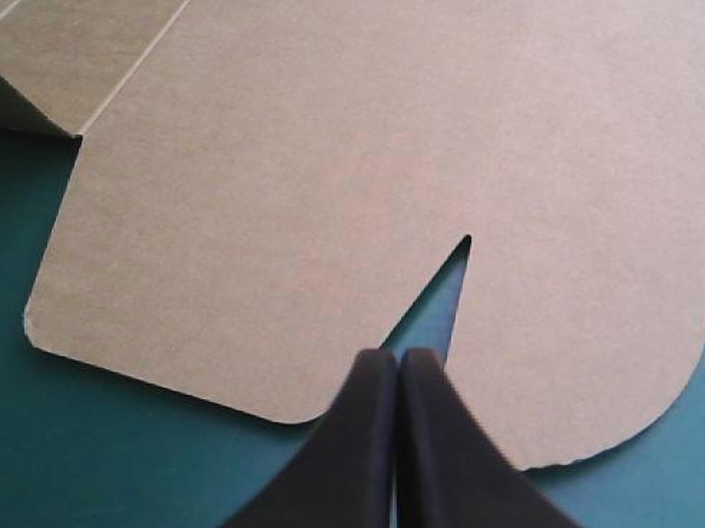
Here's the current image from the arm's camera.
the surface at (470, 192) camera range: 313 millimetres.
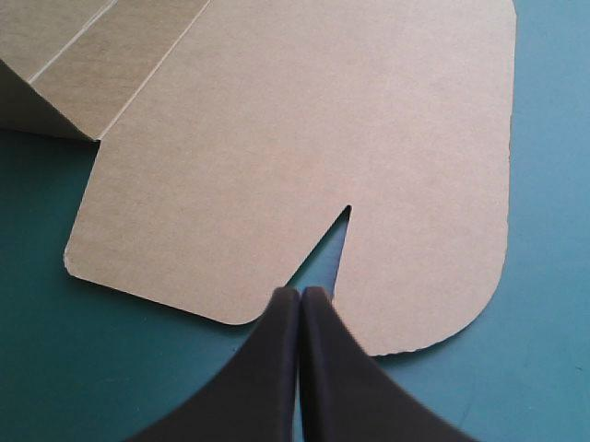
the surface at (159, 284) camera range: 265 millimetres.
